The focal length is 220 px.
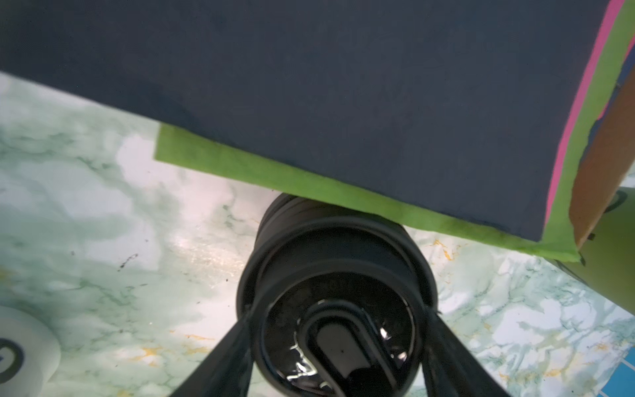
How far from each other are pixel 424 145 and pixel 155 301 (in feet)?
0.575

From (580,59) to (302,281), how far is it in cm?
15.6

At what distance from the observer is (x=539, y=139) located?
0.101 m

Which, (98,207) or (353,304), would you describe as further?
(98,207)

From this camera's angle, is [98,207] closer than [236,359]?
No

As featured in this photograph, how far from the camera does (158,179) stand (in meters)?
0.122

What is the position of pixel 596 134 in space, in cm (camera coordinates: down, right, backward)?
(-3.2, 15.5, -13.1)

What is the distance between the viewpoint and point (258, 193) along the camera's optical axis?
5.34 inches

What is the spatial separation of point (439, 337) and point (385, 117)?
0.237ft

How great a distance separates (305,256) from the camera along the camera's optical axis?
0.255 ft

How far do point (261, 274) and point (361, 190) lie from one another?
52mm

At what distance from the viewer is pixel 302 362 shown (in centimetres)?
8.5

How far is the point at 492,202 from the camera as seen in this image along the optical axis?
3.76 inches

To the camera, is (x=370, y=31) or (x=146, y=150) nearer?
(x=370, y=31)

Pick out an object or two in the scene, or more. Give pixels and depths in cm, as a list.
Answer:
- top sip lid [340,275]: 7.9 cm

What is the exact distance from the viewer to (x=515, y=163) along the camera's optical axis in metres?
0.098

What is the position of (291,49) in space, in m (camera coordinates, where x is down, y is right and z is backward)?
(-0.037, -0.012, -0.061)

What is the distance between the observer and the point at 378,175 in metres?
0.079
